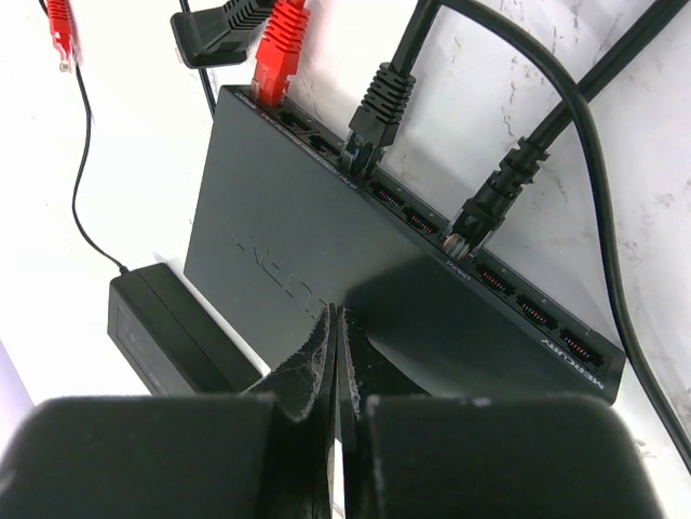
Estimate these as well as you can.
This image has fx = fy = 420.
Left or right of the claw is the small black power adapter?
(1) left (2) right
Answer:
1
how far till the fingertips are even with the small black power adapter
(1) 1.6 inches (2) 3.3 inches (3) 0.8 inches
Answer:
1
